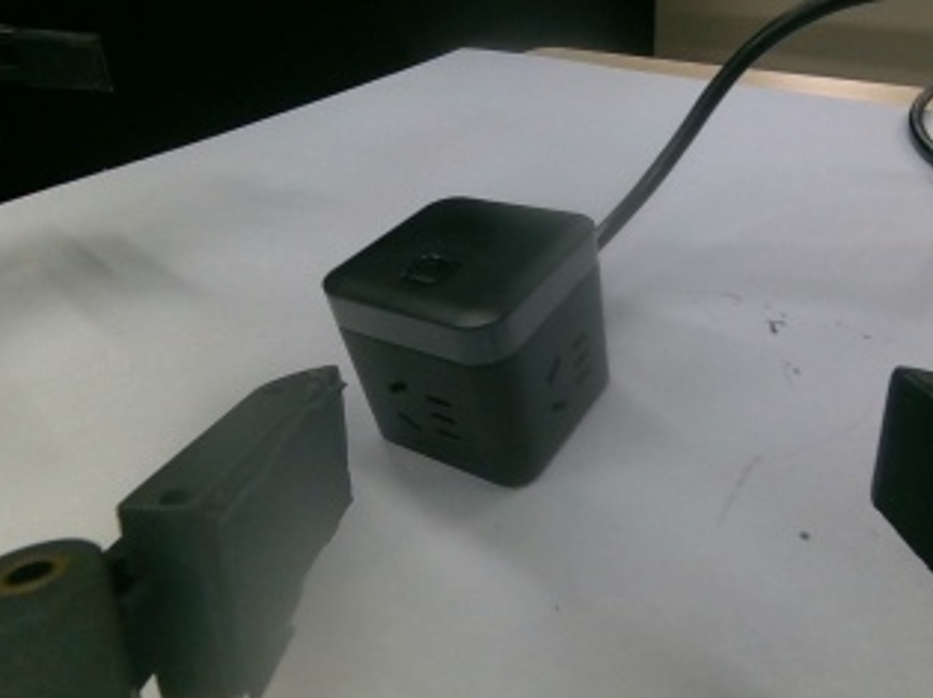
depth from camera for the black cube-shaped socket block at (x=467, y=295)
A. 6.1in
B. 9.6in
A
Looking at the picture, what's the actual width of the black cube-shaped socket block at (x=467, y=295)?
A. 0.4in
B. 0.8in
C. 2.8in
D. 1.4in
C
